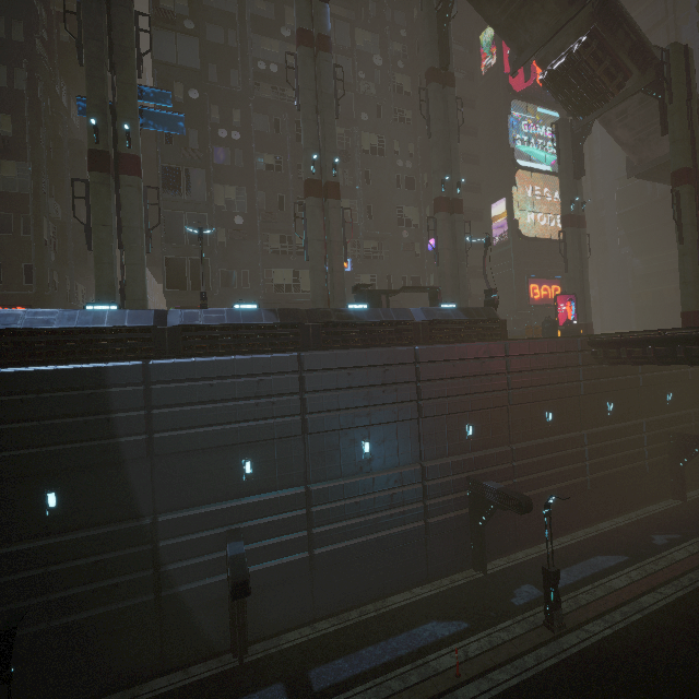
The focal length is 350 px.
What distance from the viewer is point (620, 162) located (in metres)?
53.6

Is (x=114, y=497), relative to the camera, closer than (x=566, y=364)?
Yes

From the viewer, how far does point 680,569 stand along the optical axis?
1750cm

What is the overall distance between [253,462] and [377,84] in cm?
3251

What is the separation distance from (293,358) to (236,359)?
2391 millimetres

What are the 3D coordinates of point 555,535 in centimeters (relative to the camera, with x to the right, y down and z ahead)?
(1244, 1126, 2112)

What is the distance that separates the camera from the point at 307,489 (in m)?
15.8

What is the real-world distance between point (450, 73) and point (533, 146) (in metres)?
15.9

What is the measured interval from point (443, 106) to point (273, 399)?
23918 mm

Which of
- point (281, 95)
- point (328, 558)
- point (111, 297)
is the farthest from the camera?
point (281, 95)

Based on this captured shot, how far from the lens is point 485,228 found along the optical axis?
121ft

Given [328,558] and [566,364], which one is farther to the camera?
[566,364]

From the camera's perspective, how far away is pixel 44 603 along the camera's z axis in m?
12.0

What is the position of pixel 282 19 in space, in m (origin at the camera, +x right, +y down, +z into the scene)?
(-5.27, -25.94, 27.44)

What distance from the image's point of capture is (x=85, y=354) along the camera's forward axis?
1325 cm

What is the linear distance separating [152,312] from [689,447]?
1336 inches

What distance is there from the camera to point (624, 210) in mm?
50125

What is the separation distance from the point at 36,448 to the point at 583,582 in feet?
79.1

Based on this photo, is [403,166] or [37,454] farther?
[403,166]

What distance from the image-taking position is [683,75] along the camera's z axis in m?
22.1

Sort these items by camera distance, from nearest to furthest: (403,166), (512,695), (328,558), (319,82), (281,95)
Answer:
(512,695) → (328,558) → (319,82) → (281,95) → (403,166)

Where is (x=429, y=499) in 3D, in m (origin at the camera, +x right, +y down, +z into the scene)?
(4.13, 7.72, 17.97)

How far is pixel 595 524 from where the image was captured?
73.1ft
